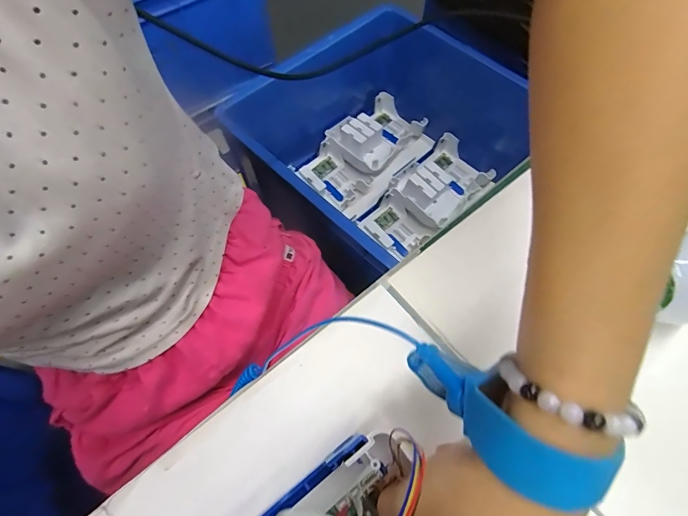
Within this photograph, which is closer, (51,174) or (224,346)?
(51,174)

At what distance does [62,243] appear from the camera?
0.660 ft

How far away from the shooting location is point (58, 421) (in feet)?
1.327

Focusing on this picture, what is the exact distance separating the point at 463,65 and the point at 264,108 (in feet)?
1.380

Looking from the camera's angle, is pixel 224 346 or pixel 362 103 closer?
pixel 224 346

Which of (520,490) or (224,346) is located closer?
(520,490)

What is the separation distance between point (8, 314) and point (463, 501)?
0.252 metres

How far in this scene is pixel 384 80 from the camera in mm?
830

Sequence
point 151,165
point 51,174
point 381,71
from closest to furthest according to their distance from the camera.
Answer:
point 51,174, point 151,165, point 381,71

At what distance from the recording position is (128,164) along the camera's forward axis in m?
0.205

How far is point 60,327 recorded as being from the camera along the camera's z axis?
0.866 feet

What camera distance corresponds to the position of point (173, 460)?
0.229 meters

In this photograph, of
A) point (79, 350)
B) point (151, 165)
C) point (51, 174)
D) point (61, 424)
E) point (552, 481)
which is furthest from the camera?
point (61, 424)

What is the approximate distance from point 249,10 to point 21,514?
963 mm

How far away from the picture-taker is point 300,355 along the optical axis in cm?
26.0

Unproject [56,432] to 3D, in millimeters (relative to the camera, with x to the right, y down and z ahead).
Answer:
(-473, 286, 613)

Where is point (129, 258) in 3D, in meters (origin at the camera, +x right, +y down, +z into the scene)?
(-0.154, 0.001, 0.267)

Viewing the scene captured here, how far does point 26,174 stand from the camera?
0.170 meters

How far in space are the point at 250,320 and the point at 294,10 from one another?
0.808 meters

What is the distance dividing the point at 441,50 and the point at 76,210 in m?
0.695

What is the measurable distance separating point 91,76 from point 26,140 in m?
0.040

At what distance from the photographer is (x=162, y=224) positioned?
274 millimetres

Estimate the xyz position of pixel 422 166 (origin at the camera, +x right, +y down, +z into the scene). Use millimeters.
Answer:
(153, -177, 725)
